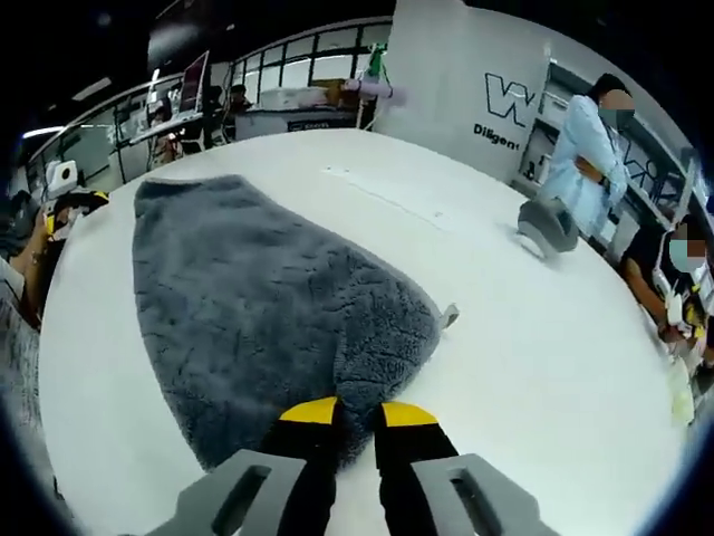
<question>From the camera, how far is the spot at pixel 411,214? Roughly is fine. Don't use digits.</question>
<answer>Thirty-three centimetres.</answer>
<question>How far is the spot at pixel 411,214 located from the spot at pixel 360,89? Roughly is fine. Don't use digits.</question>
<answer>Two hundred five centimetres.</answer>
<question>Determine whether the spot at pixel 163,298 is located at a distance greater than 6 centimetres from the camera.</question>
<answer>Yep.</answer>
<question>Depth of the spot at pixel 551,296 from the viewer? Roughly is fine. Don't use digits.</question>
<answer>Twenty-five centimetres.</answer>
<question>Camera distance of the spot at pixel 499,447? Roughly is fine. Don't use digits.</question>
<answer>Twelve centimetres.</answer>
